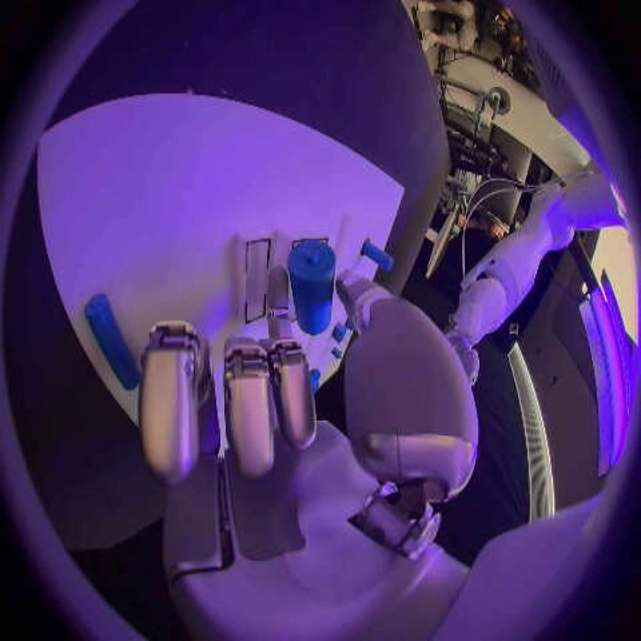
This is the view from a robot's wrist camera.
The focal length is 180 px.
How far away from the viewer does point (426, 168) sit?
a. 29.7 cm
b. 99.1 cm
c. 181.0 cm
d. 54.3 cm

a.

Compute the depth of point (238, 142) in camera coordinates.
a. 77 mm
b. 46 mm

a.

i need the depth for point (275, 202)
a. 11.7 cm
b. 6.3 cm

a.

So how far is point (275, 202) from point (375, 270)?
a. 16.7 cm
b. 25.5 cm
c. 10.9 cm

b.

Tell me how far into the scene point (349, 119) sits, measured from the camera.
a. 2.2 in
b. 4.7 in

b.

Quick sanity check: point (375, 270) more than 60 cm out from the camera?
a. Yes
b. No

b.

